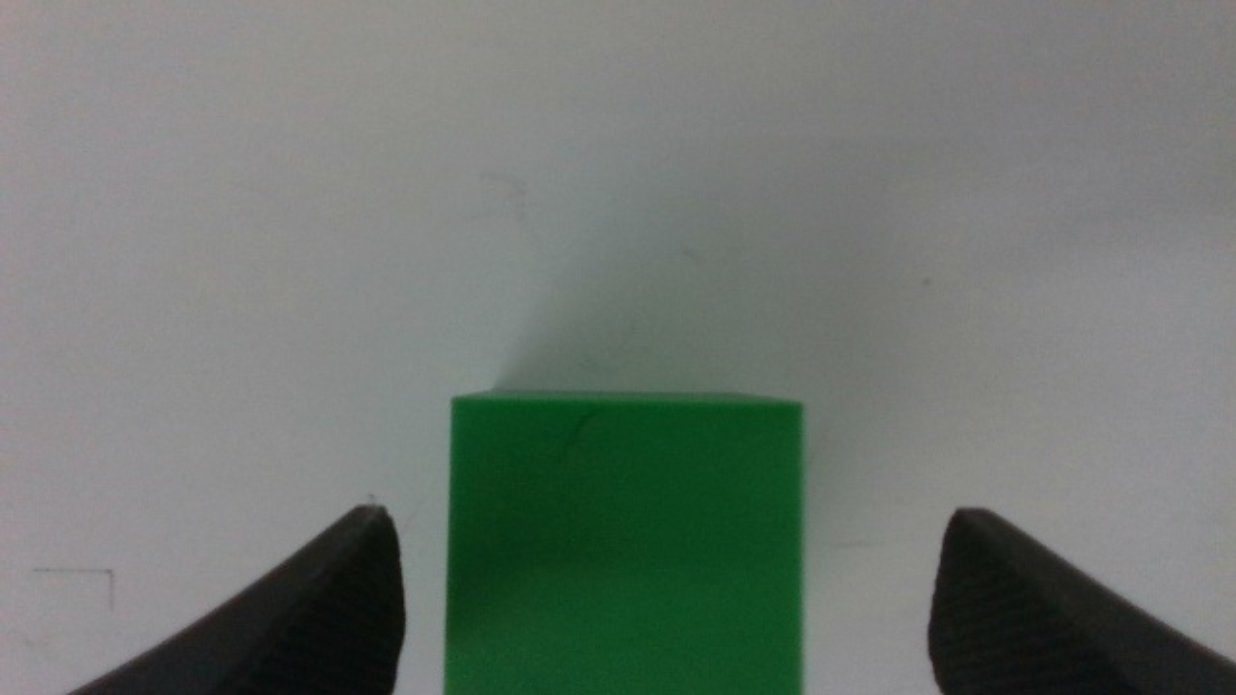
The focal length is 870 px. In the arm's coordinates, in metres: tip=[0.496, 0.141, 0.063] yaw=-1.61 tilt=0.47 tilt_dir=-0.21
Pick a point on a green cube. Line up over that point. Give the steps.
Green cube: at (626, 535)
Where the gripper would land: (659, 587)
Offset right in the picture: about -0.005 m
Offset up in the picture: about 0.007 m
Picture right, in the arm's axes = (cos(yaw), sin(yaw)) = (cos(-1.61), sin(-1.61)) = (-0.039, -0.999)
Picture up, in the arm's axes = (-sin(yaw), cos(yaw)) = (0.999, -0.039)
Move = offset right * picture right + offset up * picture up = -0.005 * (-0.039, -0.999) + 0.007 * (0.999, -0.039) = (0.007, 0.005) m
Target = tip + move = (0.496, 0.141) + (0.007, 0.005) = (0.503, 0.146) m
Distance to move = sqrt(0.007^2 + 0.005^2) = 0.009 m
Lined up before the move (within 0.02 m)? 0.009 < 0.02, so yes
